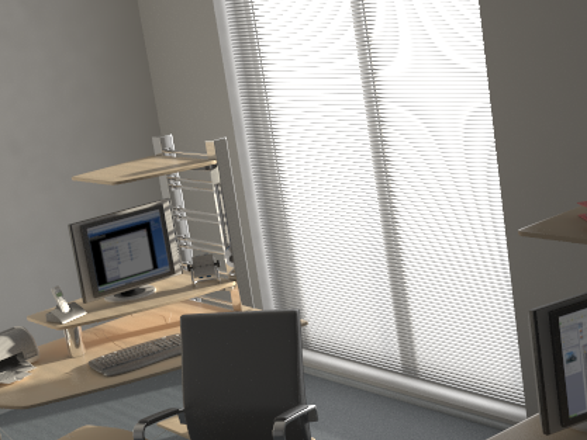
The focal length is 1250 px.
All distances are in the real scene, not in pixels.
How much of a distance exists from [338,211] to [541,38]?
1.81 m

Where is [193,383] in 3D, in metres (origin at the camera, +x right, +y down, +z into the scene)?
(-0.39, 0.63, 4.83)

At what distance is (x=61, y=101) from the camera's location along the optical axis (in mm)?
7303

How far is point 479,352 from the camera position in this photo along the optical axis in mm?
6076

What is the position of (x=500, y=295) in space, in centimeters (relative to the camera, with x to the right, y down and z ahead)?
(97, 36, 585)

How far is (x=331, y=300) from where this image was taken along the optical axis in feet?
22.6

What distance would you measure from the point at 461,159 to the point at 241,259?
113cm

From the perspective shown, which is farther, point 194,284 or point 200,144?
point 200,144

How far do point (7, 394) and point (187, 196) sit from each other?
104 inches

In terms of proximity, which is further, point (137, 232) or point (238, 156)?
point (238, 156)

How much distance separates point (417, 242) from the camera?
6227mm

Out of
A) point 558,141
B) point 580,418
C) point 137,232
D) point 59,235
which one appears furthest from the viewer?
point 59,235

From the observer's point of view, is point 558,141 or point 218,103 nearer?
point 558,141

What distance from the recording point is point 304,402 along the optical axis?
186 inches

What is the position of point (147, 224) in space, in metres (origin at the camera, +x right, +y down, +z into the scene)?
(-0.69, 0.02, 5.83)

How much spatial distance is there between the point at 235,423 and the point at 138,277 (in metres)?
1.27

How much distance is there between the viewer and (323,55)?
6404 mm

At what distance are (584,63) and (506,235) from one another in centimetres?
94

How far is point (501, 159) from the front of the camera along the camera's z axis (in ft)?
18.1

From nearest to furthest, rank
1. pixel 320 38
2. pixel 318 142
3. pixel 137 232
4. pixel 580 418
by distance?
1. pixel 580 418
2. pixel 137 232
3. pixel 320 38
4. pixel 318 142

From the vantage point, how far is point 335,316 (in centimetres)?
691

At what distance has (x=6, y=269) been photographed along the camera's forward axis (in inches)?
283

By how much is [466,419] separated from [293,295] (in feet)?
4.77
